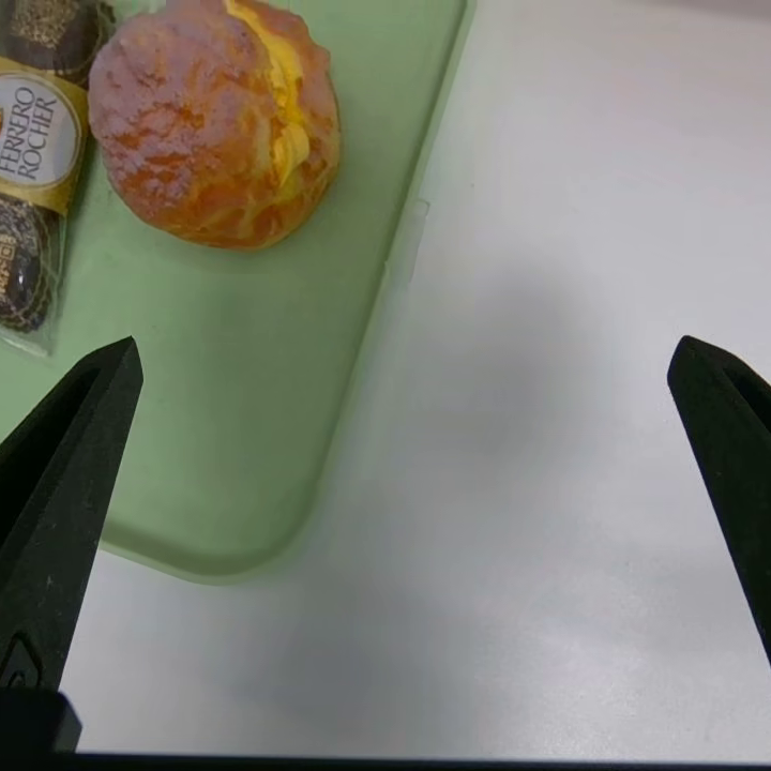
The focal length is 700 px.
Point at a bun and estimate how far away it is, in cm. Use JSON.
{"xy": [214, 119], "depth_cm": 18.8}
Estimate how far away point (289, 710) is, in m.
0.22
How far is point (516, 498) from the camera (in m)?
0.22
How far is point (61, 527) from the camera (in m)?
0.09
